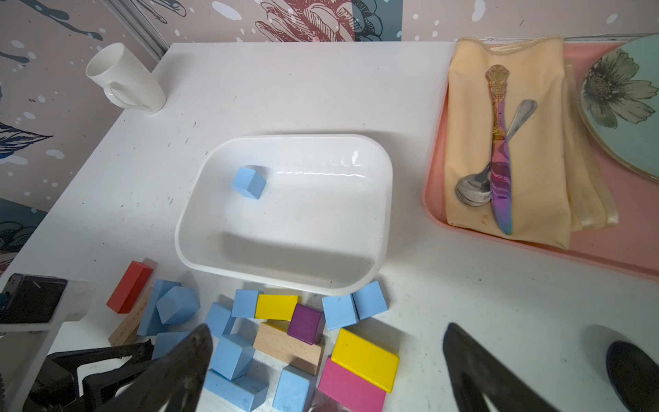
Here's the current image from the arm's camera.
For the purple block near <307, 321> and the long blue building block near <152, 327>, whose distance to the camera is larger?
The long blue building block.
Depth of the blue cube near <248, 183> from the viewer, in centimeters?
About 31.7 cm.
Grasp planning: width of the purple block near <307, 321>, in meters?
About 0.034 m.
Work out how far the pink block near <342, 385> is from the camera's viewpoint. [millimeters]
About 218 mm.
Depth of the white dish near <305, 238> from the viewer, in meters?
About 0.299 m.
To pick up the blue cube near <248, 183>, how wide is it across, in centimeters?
About 4.0 cm.
